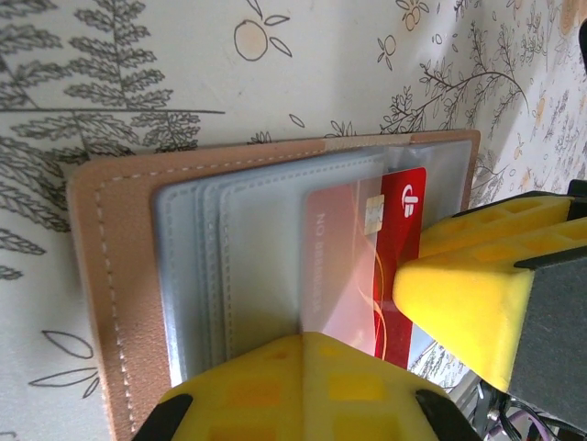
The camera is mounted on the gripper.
Tell me which of point 203,201 and point 526,17 sits nearer to the lens.
Options: point 526,17 | point 203,201
point 203,201
Report the depth value at point 372,225.
Options: 19.3 cm | 11.0 cm
11.0 cm
Is point 163,377 at a shallower depth than point 503,27?
Options: No | Yes
Yes
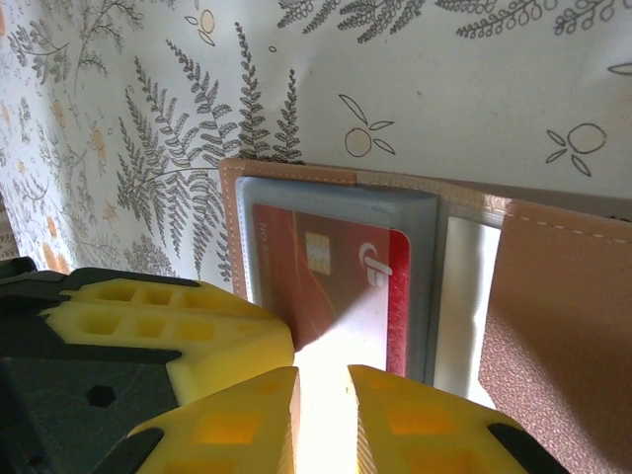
Tell me which of point 313,227 and point 522,147 sits nearer to the lens.
Options: point 313,227 | point 522,147
point 522,147
Report the depth value at point 43,422.
Options: 2.5 cm | 5.6 cm | 8.4 cm | 3.7 cm
8.4 cm
Is point 221,185 at a shallower depth than point 568,223?
Options: No | Yes
No
